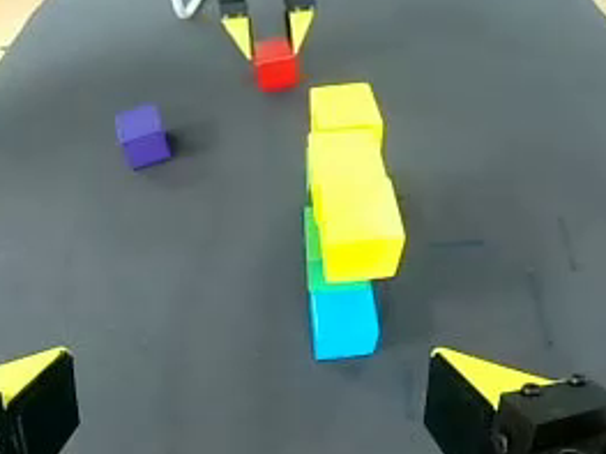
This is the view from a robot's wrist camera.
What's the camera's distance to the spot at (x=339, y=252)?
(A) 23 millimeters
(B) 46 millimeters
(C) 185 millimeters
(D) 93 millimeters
(C) 185 millimeters
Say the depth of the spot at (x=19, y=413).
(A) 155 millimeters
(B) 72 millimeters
(B) 72 millimeters
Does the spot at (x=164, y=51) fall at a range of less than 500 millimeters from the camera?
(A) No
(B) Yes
(B) Yes
